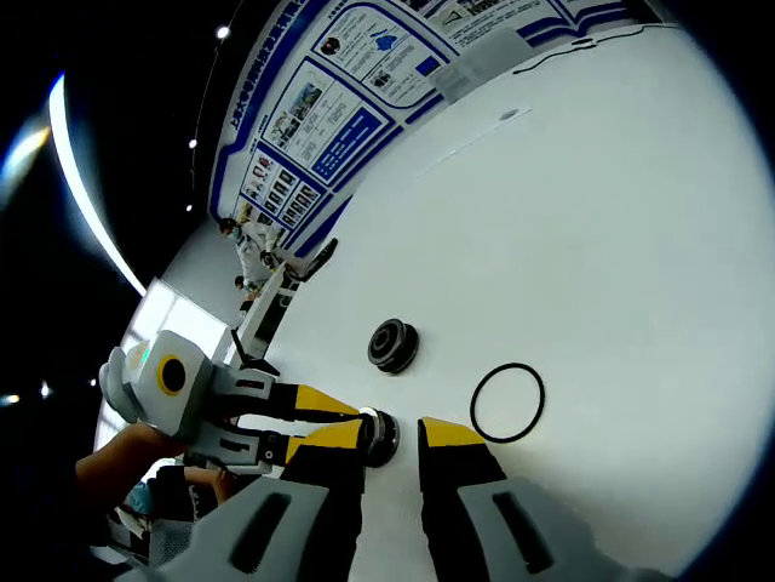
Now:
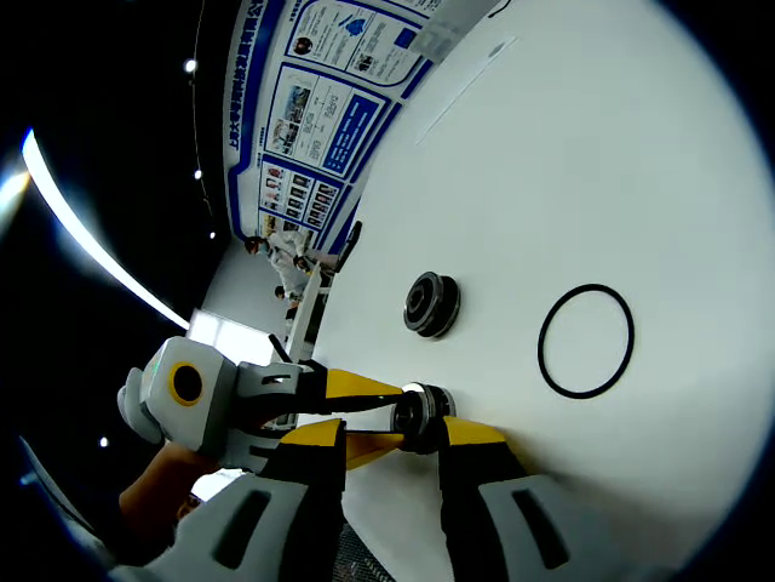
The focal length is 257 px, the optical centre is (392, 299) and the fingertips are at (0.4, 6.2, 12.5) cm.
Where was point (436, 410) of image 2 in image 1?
[385, 432]
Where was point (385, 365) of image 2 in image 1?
[343, 386]
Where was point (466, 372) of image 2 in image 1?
[412, 407]
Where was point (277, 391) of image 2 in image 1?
[251, 394]
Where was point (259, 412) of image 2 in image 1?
[229, 409]
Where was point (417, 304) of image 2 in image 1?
[381, 344]
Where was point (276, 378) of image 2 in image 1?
[250, 383]
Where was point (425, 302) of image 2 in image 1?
[389, 344]
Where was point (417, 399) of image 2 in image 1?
[371, 421]
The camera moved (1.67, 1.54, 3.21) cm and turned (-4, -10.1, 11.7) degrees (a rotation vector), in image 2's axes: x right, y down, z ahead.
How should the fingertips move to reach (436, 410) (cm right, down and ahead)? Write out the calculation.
Same point in image 1: (385, 432)
Lens distortion: too large to triangulate
Depth by eye ≈ 12.3 cm
Right of the camera ≈ 2.3 cm
Down from the camera ≈ 5.7 cm
Offset = (right, down, depth) - fingertips = (2.3, 5.7, 12.3) - (0.4, 6.2, 12.5) = (1.9, -0.5, -0.2) cm
Is that point where the fingertips would close? yes
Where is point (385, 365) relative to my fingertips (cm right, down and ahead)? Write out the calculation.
Same point in image 1: (343, 386)
Lens distortion: too large to triangulate
Depth by eye ≈ 22.8 cm
Right of the camera = (x - centre x) · depth / focal length = (385 - 392) · 22.8 / 257 = -0.6 cm
Down from the camera = (y - centre y) · depth / focal length = (365 - 299) · 22.8 / 257 = 5.9 cm
Offset = (right, down, depth) - fingertips = (-0.6, 5.9, 22.8) - (0.4, 6.2, 12.5) = (-1.0, -0.3, 10.3) cm
Is that point where the fingertips would close? no
